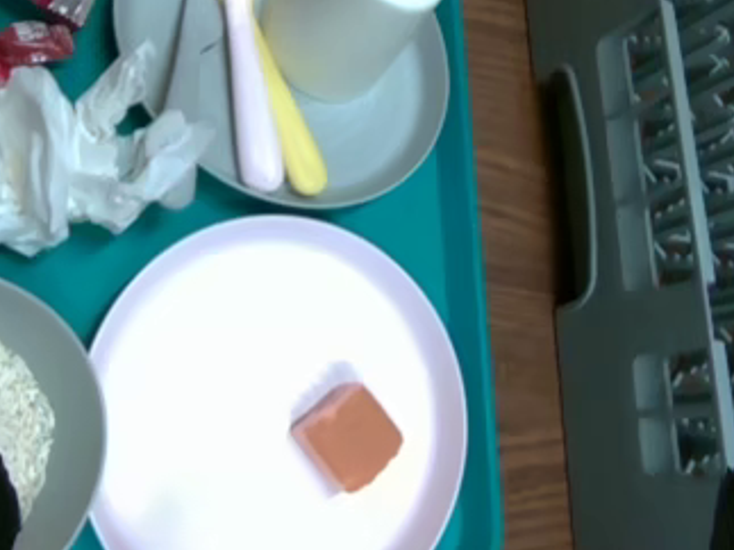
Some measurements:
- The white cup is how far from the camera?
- 0.344 meters
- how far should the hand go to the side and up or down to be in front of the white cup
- left 0.009 meters and up 0.012 meters
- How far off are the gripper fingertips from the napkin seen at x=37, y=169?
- 0.229 meters
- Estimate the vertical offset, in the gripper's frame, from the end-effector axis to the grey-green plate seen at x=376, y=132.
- down 0.062 meters
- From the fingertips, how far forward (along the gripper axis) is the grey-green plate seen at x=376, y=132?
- 0.325 meters
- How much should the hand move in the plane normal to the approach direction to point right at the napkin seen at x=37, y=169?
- left 0.124 meters and down 0.030 meters
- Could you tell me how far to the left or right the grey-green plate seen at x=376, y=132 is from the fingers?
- right 0.006 meters
